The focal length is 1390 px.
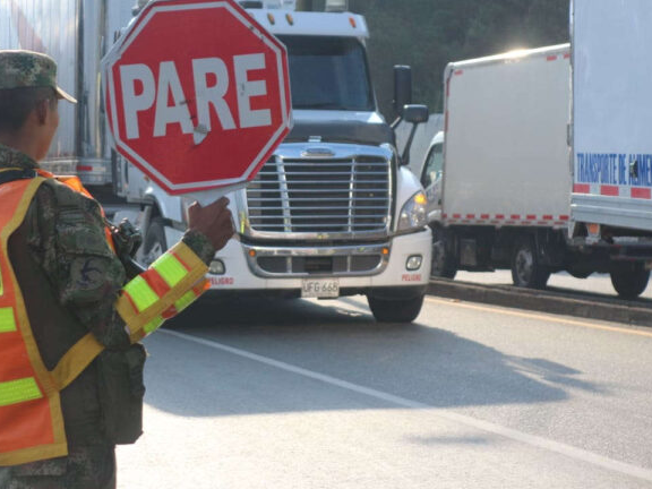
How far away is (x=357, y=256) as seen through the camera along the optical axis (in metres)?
13.0

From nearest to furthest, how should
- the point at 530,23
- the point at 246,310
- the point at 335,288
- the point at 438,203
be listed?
the point at 335,288, the point at 246,310, the point at 438,203, the point at 530,23

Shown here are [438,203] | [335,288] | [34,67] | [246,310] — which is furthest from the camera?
[438,203]

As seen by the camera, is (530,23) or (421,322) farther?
(530,23)

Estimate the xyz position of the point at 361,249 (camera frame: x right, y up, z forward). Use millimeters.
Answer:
(331, -47, 12931)

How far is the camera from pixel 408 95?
1480 cm

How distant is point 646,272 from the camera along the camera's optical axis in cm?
1902

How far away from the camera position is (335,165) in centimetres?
1309

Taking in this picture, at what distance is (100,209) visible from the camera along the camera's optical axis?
3.29 metres

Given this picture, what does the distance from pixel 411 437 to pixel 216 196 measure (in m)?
4.69

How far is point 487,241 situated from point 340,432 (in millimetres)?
13097

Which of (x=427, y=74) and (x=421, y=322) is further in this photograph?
(x=427, y=74)

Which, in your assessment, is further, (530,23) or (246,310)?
(530,23)

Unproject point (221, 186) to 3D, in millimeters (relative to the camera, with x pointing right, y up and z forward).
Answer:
(-257, 143, 3409)

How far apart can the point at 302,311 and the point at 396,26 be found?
39973 millimetres

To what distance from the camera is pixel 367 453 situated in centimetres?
744

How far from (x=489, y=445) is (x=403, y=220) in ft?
18.5

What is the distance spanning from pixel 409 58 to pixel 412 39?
51.0 inches

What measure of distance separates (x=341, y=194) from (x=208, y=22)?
936 cm

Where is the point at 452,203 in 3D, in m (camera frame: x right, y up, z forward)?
(1.88, 0.62, 20.77)

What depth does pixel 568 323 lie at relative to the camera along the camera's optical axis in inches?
566

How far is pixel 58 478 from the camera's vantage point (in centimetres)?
323

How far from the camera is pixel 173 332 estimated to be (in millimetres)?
13065
